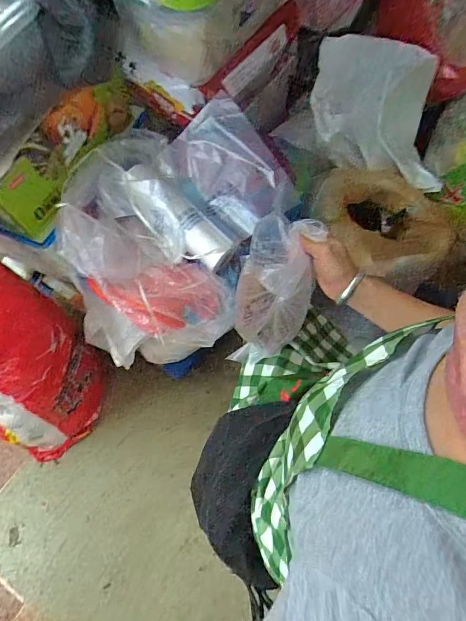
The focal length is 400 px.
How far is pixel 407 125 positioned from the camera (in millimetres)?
869

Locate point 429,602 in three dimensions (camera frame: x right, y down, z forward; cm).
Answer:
(7.9, 11.7, 16.0)

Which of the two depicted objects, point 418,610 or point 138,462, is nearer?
point 418,610

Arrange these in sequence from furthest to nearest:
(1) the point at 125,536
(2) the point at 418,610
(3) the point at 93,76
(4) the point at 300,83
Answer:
(1) the point at 125,536 → (4) the point at 300,83 → (3) the point at 93,76 → (2) the point at 418,610

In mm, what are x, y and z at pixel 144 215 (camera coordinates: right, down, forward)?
(-171, -186, 775)

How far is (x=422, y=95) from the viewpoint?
2.791 feet

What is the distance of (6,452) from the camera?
1.141 metres

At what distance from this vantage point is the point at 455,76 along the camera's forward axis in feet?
2.751

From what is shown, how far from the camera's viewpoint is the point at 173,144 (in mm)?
798

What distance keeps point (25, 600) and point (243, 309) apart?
0.993 m

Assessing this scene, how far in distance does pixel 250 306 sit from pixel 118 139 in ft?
1.494

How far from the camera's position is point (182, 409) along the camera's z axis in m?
1.162

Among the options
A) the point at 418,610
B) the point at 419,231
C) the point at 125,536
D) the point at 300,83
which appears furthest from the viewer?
the point at 125,536

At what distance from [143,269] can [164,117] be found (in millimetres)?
338

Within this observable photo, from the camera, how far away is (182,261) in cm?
77.5

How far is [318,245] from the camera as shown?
51.5 centimetres

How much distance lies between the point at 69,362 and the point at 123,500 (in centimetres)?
44.6

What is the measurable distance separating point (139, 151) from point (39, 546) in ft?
3.389

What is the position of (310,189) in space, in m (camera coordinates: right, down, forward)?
(0.157, -0.244, 0.801)

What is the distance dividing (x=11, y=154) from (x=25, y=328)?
335 mm

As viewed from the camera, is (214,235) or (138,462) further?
(138,462)

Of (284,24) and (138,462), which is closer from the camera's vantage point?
(284,24)

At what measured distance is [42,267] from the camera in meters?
0.947
